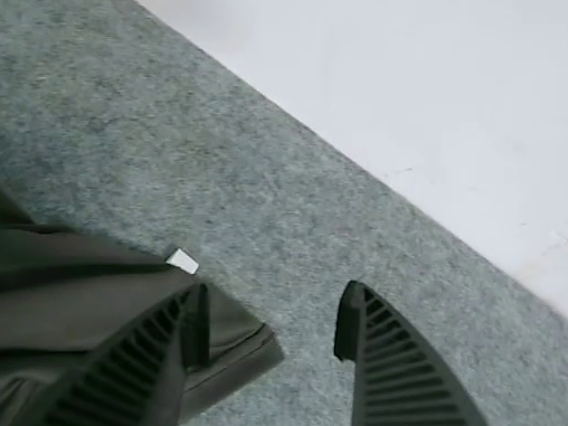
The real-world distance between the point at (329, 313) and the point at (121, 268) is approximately 12.2 cm.
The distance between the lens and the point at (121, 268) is 23.9 cm.
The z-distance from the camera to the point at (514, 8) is 25.4 cm.
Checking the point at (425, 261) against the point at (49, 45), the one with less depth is the point at (49, 45).
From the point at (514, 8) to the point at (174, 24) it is 19.5 cm.
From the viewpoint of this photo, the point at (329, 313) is 29.6 cm away.
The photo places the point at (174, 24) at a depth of 31.5 cm.
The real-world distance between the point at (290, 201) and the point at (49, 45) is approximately 16.0 cm.
